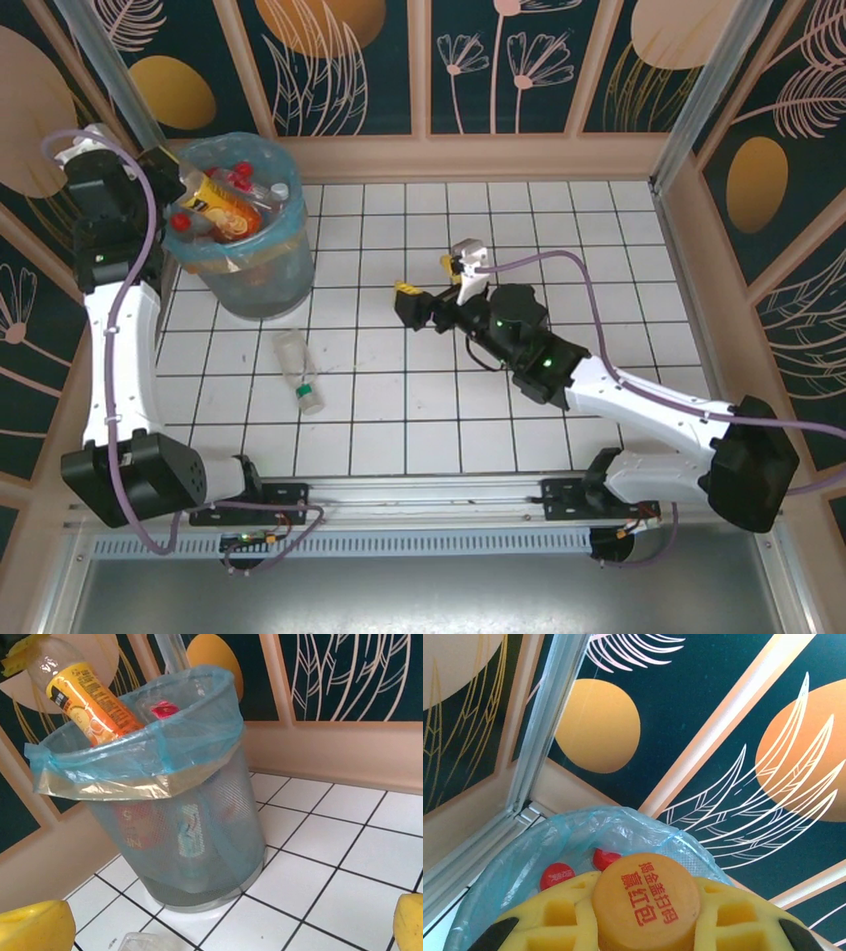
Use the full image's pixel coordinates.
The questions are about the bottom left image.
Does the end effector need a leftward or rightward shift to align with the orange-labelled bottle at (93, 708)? left
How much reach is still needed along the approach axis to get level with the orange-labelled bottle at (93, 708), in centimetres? 29.7
